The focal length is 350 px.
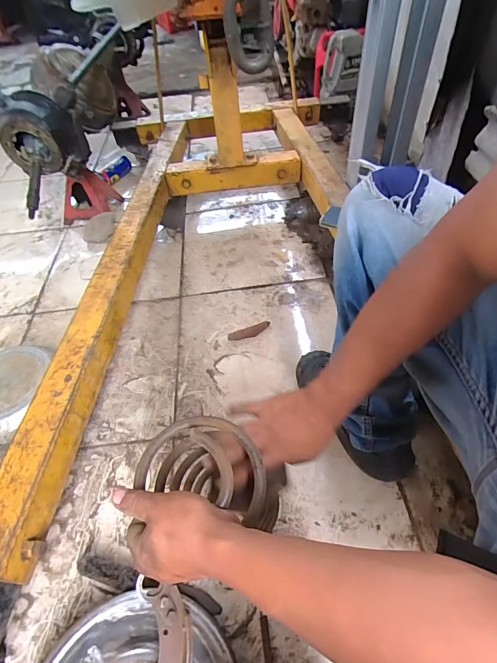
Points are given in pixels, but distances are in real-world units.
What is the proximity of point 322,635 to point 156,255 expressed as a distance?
0.983 m

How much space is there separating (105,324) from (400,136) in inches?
30.70

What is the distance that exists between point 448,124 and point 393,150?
0.314m

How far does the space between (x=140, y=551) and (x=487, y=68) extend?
1.338m

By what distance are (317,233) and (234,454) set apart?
2.610 ft

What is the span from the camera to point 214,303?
3.035ft

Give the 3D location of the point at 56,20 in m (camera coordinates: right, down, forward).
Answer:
(-1.018, -1.648, 1.859)

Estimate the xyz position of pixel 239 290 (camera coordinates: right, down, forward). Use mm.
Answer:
(-24, -111, 949)

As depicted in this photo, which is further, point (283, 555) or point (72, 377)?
point (72, 377)

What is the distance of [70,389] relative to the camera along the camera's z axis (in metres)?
0.581

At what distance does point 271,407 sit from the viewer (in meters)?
0.446

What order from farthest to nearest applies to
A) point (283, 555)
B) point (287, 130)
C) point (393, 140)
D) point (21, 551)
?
point (287, 130) → point (393, 140) → point (21, 551) → point (283, 555)

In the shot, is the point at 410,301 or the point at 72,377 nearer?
the point at 410,301

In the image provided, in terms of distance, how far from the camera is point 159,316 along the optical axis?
90.3 cm

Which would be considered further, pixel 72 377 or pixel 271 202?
pixel 271 202

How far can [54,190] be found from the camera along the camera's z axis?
1306 mm

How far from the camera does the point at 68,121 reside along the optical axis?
856 mm

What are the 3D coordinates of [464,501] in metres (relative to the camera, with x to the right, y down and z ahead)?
(0.360, 0.283, 0.586)

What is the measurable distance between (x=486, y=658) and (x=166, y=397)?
658mm

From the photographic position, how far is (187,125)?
1.198 metres

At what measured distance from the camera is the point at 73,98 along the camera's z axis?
79.6cm

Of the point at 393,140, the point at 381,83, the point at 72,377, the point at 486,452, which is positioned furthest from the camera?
the point at 393,140

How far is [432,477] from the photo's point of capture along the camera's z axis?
2.033 feet
